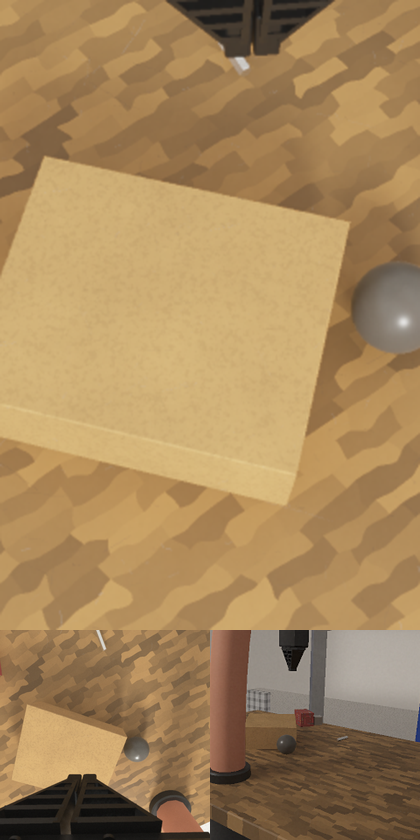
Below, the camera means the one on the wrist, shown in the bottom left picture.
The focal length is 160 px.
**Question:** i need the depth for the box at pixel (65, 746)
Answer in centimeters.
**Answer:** Close to 25.0 centimeters.

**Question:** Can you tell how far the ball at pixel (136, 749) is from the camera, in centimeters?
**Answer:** About 26.8 centimeters from the camera.

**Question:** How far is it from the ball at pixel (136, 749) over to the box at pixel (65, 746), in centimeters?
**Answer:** Close to 12.0 centimeters.

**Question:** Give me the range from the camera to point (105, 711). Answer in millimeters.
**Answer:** 294 millimeters.

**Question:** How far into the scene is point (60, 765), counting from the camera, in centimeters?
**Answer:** It's roughly 25.9 centimeters from the lens.

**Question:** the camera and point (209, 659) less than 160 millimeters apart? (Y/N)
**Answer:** N.

